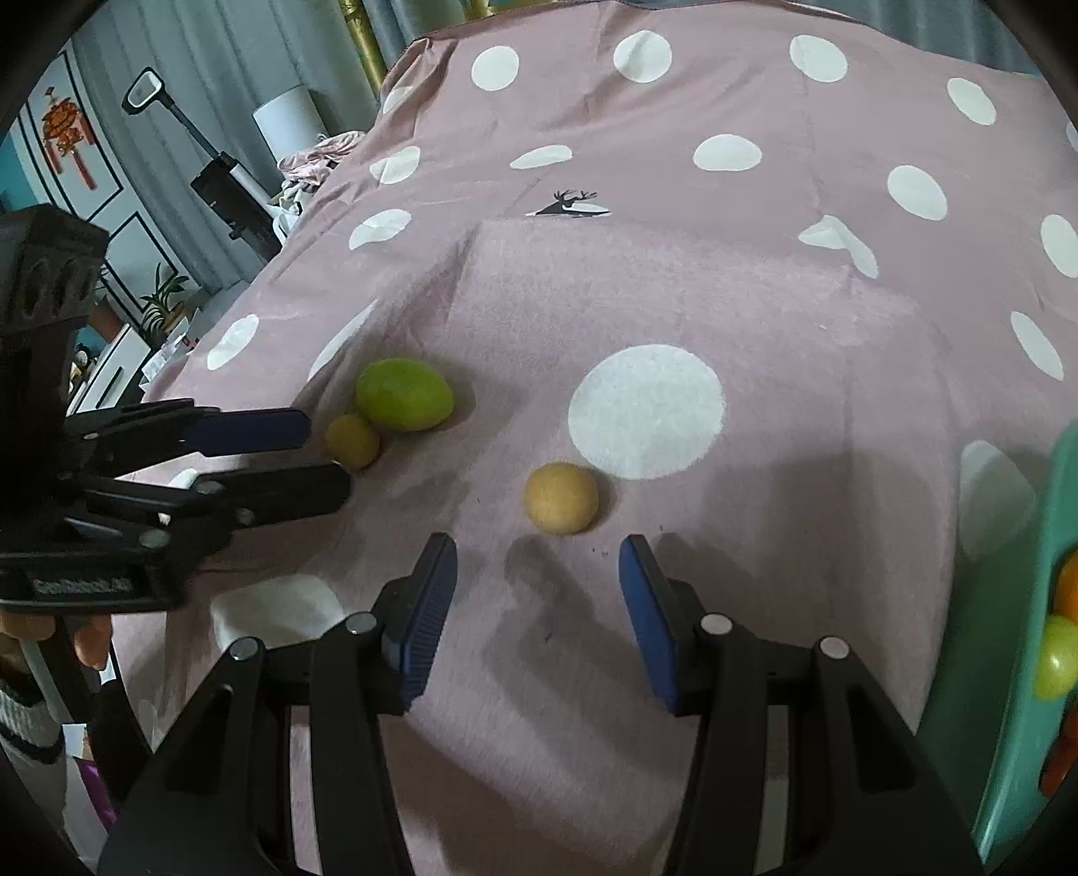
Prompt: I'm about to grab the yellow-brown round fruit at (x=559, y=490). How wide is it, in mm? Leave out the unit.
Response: 26

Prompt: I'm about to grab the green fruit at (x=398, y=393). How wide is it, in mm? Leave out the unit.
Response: 33

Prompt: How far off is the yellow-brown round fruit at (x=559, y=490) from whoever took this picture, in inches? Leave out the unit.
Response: 5.6

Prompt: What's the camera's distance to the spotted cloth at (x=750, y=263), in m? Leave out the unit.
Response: 0.178

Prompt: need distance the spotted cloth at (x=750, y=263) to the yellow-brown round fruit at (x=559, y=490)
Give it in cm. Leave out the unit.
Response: 15.2

